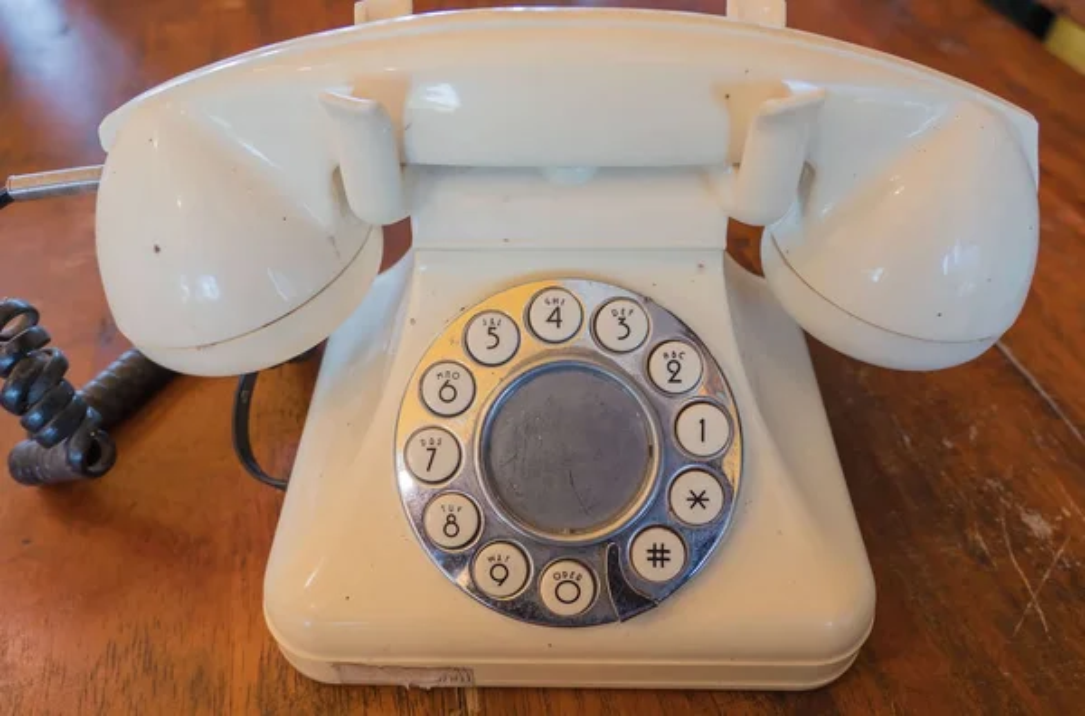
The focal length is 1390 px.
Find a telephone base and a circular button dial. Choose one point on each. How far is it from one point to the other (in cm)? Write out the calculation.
Telephone base: at (460, 640), depth ≈ 33.1 cm
Circular button dial: at (568, 452), depth ≈ 33.2 cm
Gap in the image plane ≈ 5.2 cm
Depth gap = 33.2 - 33.1 = 0.1 cm
Distance = √(gap in the image plane² + depth gap²) = √(5.2² + 0.1²) = 5.2 cm
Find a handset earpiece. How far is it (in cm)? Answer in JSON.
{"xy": [914, 241], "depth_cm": 31.7}
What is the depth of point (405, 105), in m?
0.310
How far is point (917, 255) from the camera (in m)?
0.317
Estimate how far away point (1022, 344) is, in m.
0.424
